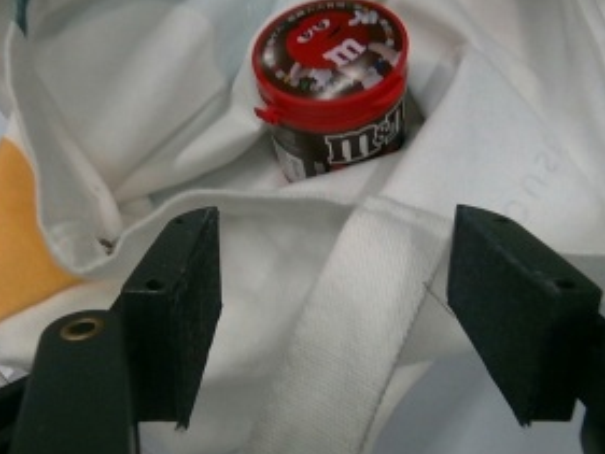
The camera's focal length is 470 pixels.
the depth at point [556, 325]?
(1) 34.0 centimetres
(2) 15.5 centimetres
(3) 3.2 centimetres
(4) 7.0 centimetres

4

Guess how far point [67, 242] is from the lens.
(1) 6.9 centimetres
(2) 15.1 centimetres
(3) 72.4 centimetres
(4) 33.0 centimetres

2

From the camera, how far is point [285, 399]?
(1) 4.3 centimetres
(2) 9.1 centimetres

2

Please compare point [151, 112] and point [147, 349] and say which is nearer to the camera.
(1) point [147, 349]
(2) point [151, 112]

1

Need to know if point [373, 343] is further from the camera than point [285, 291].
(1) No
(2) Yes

1

